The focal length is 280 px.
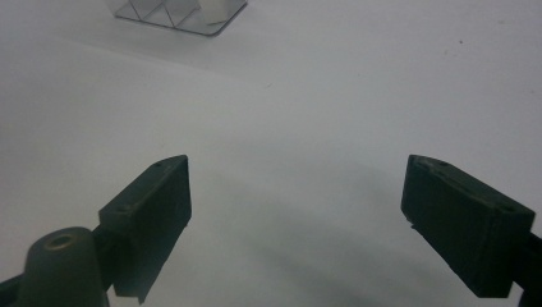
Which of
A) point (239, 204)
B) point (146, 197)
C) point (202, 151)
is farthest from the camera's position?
point (202, 151)

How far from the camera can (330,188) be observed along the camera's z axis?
140 mm

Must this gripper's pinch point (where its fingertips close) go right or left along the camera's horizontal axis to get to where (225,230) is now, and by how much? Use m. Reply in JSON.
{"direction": "left", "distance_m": 0.031}

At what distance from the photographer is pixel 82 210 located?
0.499ft

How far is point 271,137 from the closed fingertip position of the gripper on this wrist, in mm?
53

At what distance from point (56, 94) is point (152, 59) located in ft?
0.256

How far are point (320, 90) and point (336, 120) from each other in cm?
2.8

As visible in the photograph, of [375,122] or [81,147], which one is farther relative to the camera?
[81,147]

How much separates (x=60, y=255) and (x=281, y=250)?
3.52 inches

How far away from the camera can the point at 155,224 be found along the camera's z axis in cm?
7.2

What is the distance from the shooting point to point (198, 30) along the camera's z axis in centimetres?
23.4

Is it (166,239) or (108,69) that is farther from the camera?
(108,69)

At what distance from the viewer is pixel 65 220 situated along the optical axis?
0.150 m

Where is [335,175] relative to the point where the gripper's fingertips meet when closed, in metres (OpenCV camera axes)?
(0.025, 0.005, 0.031)

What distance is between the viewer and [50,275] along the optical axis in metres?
0.048

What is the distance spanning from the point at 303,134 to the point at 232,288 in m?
0.088

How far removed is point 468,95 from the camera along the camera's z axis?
161mm

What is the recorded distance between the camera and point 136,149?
0.172m

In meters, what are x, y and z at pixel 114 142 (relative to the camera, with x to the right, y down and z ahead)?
(-0.100, -0.007, 0.177)

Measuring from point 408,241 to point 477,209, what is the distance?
0.063 m

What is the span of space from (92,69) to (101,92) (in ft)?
0.117

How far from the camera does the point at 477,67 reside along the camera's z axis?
0.172 meters

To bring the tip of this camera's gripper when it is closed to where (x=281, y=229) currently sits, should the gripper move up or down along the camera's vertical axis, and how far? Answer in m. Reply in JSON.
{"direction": "down", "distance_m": 0.030}

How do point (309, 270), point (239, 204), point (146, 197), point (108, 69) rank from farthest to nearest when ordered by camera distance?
point (108, 69) → point (239, 204) → point (309, 270) → point (146, 197)

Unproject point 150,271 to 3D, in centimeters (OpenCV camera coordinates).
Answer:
(-3.0, 3.0, 7.0)

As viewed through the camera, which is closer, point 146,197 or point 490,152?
point 146,197

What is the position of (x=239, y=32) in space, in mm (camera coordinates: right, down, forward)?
(-25, -99, 228)
